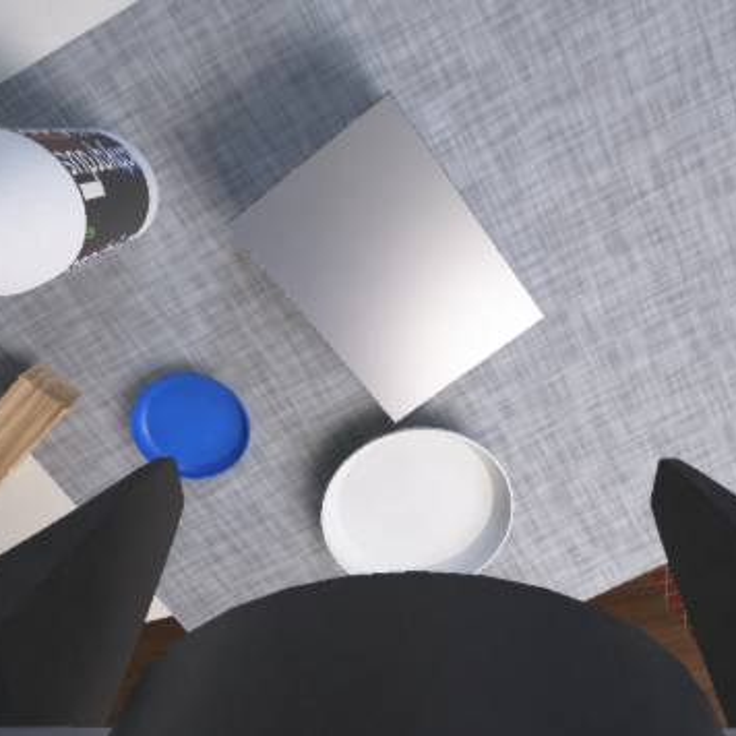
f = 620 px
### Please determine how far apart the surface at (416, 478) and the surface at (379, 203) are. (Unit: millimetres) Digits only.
179

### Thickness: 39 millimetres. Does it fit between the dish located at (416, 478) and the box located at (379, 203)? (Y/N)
N

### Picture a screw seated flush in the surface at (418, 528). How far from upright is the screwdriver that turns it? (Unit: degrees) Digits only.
0

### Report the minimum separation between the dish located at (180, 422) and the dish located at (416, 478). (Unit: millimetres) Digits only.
52

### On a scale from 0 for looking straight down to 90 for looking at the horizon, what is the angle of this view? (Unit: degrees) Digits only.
21

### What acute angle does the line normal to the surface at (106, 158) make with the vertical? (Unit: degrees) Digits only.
90

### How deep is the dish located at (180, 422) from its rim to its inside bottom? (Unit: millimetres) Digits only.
8

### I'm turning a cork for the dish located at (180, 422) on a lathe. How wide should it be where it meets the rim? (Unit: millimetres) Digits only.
63

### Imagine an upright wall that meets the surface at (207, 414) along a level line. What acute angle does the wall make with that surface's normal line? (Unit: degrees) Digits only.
0

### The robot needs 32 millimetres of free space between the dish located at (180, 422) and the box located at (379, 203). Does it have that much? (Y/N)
Y

